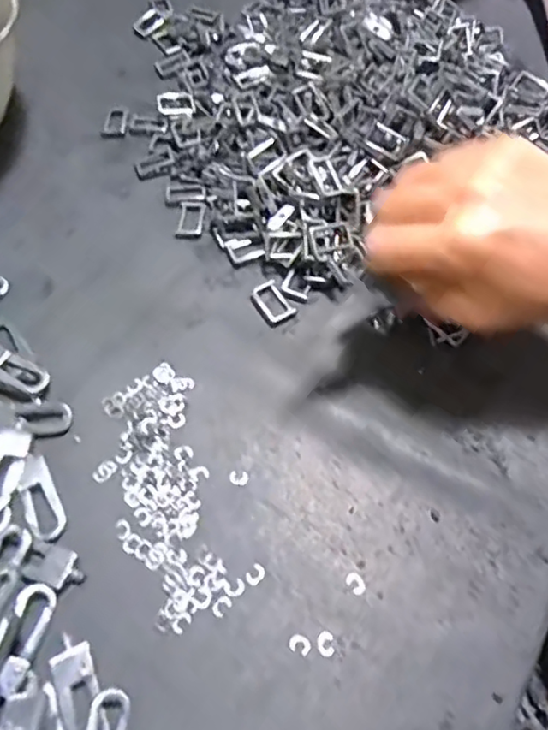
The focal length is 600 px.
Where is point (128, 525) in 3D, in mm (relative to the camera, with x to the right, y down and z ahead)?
(-64, 70, 289)

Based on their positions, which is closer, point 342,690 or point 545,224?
point 545,224

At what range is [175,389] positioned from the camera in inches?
12.47

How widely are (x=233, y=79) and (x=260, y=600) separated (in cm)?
31.7

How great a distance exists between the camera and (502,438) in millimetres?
304

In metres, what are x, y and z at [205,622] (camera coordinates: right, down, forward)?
(-0.027, 0.106, 0.271)

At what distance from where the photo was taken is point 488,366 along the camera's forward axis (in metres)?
0.319

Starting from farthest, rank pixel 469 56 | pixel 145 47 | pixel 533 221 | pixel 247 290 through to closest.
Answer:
pixel 145 47, pixel 469 56, pixel 247 290, pixel 533 221

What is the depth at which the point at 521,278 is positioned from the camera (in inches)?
9.34

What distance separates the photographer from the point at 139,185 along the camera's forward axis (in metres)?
0.384

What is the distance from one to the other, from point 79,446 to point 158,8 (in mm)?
368

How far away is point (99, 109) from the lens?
0.419 m

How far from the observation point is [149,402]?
314 mm

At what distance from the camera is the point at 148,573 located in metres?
0.280

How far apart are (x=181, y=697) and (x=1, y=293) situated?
0.226 m

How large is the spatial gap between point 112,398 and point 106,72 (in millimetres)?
271

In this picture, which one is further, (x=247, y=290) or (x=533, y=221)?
(x=247, y=290)

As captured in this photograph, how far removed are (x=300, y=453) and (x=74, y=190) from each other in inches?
8.87

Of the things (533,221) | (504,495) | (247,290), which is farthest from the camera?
(247,290)

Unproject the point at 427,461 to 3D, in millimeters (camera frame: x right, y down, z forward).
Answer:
(76, 47, 298)

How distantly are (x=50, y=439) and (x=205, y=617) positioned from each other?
0.111m

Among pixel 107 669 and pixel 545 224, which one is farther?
pixel 107 669

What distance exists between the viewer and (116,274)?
0.353 meters
